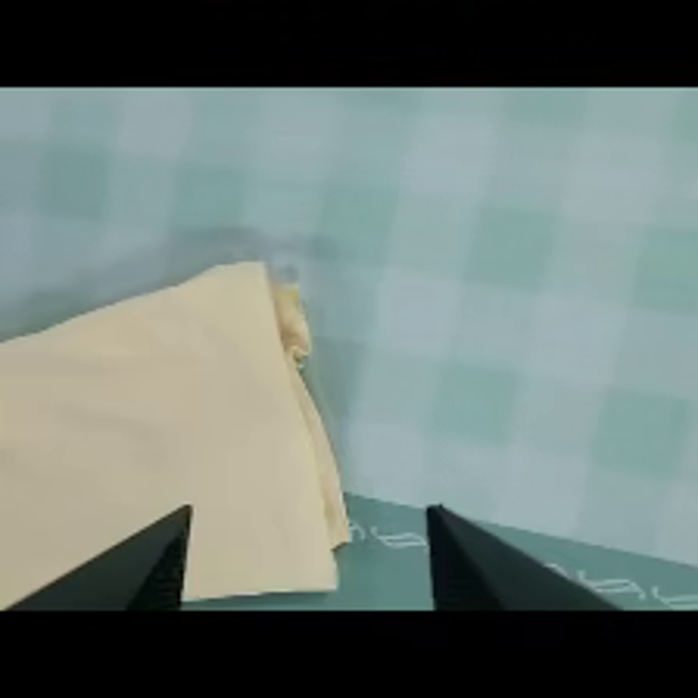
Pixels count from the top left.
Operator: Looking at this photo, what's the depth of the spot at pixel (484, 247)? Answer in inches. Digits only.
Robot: 14.1
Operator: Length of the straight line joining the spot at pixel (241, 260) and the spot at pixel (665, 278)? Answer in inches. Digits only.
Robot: 8.3
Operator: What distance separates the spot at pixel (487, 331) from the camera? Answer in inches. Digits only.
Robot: 14.3
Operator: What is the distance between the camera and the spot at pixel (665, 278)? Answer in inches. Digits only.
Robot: 13.6
